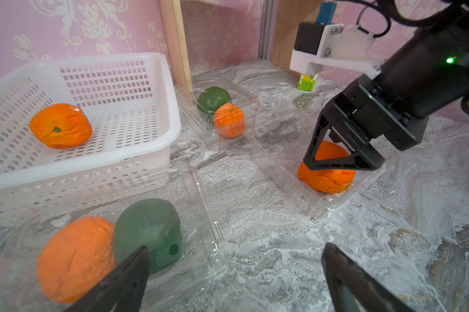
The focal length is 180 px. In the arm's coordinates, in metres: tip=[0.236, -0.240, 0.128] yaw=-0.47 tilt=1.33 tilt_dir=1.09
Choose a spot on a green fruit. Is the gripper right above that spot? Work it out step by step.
Green fruit: pixel (147, 224)
Where the gripper would land: (232, 305)
Offset right in the picture ~ -0.080 m
Offset up in the picture ~ 0.041 m
Picture right, in the arm's axes = (cos(yaw), sin(yaw)) = (cos(-0.47), sin(-0.47)) = (0.892, -0.453)
Picture up, in the arm's axes = (-sin(yaw), cos(yaw)) = (0.453, 0.892)
Move = offset right * picture right + offset up * picture up = -0.080 * (0.892, -0.453) + 0.041 * (0.453, 0.892) = (-0.053, 0.073) m
Goal = tip + move = (0.236, -0.240) + (-0.053, 0.073) = (0.183, -0.167) m
Length of the move = sqrt((-0.053)**2 + 0.073**2) = 0.090 m
Lined up (within 0.02 m)? 0.090 >= 0.02, so no
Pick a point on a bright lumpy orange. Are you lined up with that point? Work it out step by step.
Bright lumpy orange: pixel (76, 261)
Where the gripper would land: (232, 305)
Offset right in the picture ~ -0.134 m
Offset up in the picture ~ 0.016 m
Picture right, in the arm's axes = (cos(yaw), sin(yaw)) = (cos(-0.47), sin(-0.47)) = (0.892, -0.453)
Picture up, in the arm's axes = (-sin(yaw), cos(yaw)) = (0.453, 0.892)
Move = offset right * picture right + offset up * picture up = -0.134 * (0.892, -0.453) + 0.016 * (0.453, 0.892) = (-0.112, 0.075) m
Goal = tip + move = (0.236, -0.240) + (-0.112, 0.075) = (0.124, -0.165) m
Length of the move = sqrt((-0.112)**2 + 0.075**2) = 0.135 m
Lined up (within 0.02 m)? 0.135 >= 0.02, so no
